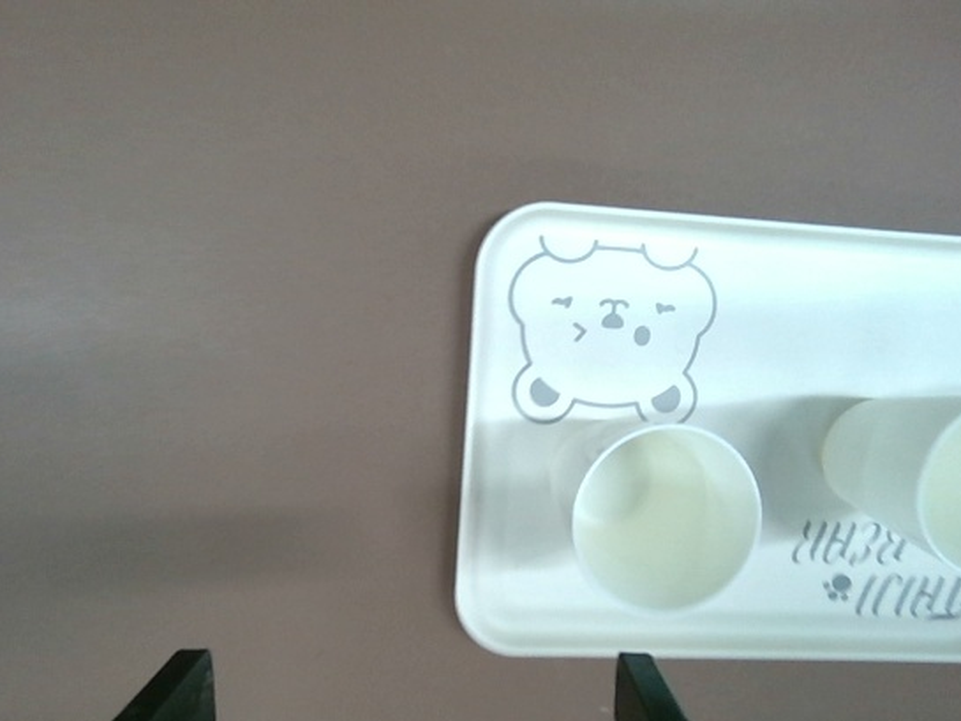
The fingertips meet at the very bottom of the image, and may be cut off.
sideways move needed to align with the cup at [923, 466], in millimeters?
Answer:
197 mm to the right
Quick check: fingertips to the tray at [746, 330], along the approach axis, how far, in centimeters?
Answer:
approx. 18.5 cm
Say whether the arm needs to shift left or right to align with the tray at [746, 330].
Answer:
right
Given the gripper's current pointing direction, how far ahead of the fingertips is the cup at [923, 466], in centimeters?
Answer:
approx. 11.2 cm
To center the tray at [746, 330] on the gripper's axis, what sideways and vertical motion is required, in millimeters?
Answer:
154 mm to the right; 96 mm up
